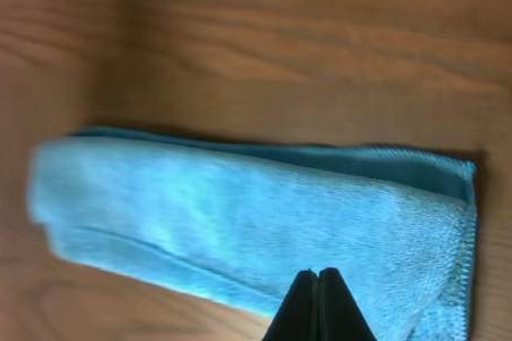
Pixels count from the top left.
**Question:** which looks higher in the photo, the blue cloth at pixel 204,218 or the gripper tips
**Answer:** the blue cloth at pixel 204,218

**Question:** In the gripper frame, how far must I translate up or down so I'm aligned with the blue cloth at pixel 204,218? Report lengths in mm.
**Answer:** down: 66

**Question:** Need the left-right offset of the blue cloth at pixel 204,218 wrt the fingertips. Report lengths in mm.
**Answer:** left: 73

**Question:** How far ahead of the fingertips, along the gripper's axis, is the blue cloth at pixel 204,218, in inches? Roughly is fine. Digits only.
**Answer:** 5

